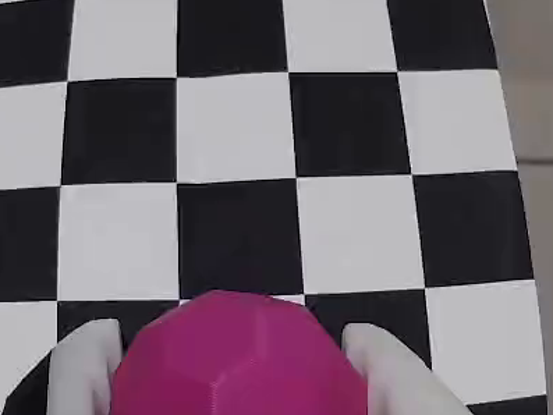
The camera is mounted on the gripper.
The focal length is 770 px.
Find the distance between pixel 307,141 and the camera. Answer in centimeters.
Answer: approximately 13.4 cm
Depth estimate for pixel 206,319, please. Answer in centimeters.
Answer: approximately 9.7 cm
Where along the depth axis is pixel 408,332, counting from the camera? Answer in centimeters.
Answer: approximately 12.4 cm
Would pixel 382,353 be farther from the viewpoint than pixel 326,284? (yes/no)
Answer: no
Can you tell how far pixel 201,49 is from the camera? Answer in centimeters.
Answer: approximately 13.9 cm
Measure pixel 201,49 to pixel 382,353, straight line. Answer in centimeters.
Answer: approximately 6.7 cm
